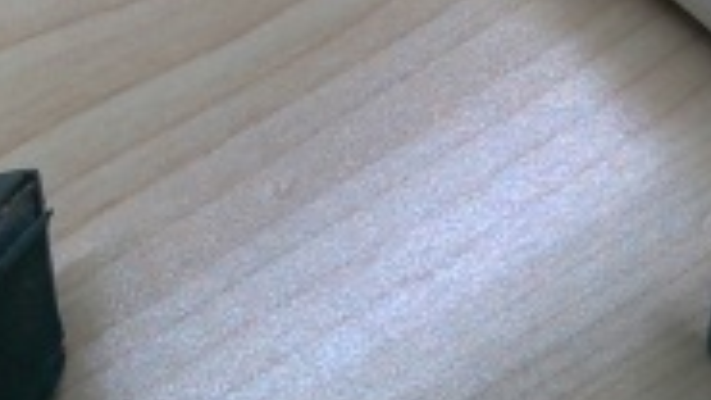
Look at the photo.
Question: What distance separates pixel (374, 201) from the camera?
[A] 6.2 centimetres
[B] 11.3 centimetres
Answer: B

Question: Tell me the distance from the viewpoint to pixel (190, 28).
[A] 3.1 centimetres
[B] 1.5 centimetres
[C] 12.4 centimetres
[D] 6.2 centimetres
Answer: C

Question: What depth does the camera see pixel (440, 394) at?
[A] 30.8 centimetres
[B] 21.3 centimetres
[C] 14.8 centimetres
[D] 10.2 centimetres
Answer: D

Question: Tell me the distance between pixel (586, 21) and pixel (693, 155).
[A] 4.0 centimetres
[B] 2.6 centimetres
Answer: B

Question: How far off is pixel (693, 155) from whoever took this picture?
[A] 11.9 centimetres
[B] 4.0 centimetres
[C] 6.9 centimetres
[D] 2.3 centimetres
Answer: A

